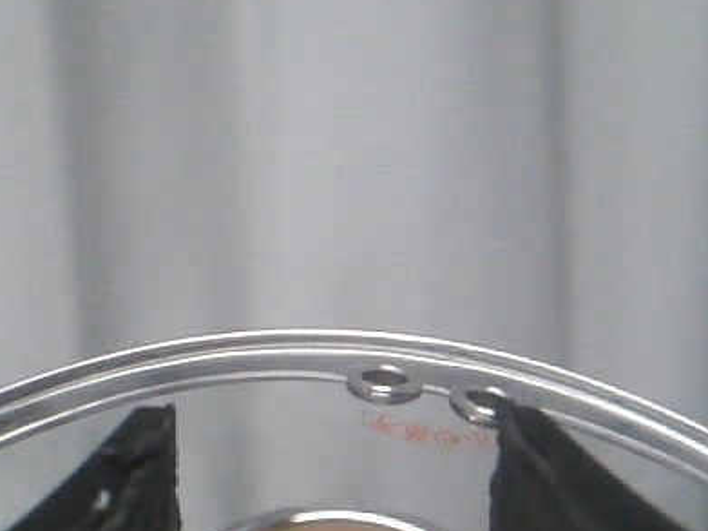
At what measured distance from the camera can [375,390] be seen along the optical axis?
211mm

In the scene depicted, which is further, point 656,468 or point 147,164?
point 147,164

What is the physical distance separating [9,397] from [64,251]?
26.6 centimetres

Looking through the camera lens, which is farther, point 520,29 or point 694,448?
point 520,29

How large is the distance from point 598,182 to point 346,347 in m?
0.33

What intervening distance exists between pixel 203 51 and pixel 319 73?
0.201ft

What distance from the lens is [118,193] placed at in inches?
18.42

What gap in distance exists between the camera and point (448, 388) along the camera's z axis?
21.2cm

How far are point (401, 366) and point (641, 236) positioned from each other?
34.0 cm

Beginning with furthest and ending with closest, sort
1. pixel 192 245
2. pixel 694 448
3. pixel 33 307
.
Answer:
1. pixel 192 245
2. pixel 33 307
3. pixel 694 448

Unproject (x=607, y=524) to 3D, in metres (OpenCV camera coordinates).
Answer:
(0.023, 0.023, 0.082)

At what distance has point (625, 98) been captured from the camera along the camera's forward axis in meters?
0.48

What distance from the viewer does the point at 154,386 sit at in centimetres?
20.6

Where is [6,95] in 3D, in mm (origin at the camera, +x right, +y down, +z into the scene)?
(-165, -81, 422)

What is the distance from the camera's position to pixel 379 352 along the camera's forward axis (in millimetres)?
209

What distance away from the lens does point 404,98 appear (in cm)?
45.4

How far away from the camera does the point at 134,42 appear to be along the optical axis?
17.66 inches

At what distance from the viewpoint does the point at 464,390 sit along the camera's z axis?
20.9 centimetres

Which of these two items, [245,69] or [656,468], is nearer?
[656,468]

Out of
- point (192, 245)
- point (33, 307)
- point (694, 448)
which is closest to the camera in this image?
point (694, 448)

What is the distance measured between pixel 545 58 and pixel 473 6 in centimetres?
5.0

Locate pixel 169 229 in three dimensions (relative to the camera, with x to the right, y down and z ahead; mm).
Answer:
(-101, -20, 486)

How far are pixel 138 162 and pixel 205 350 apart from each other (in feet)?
0.93
